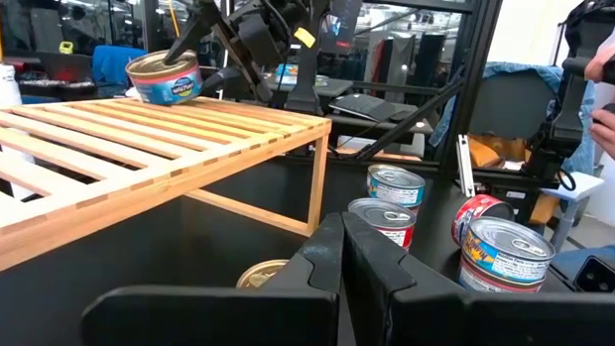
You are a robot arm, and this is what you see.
From the lens, the spot at [527, 261] is about 311 millimeters away.
From the lens, the spot at [57, 272] is about 331 millimeters away.
From the lens, the spot at [77, 299] is about 301 millimeters away.
From the lens, the spot at [82, 78] is about 1262 millimeters away.
From the lens, the spot at [174, 57] is about 378 millimeters away.
From the lens, the spot at [186, 55] is about 386 millimeters away.
In camera coordinates, the spot at [218, 89] has a depth of 430 millimeters.
The estimated distance from the spot at [57, 272] to the spot at [218, 89] is 275 millimeters.
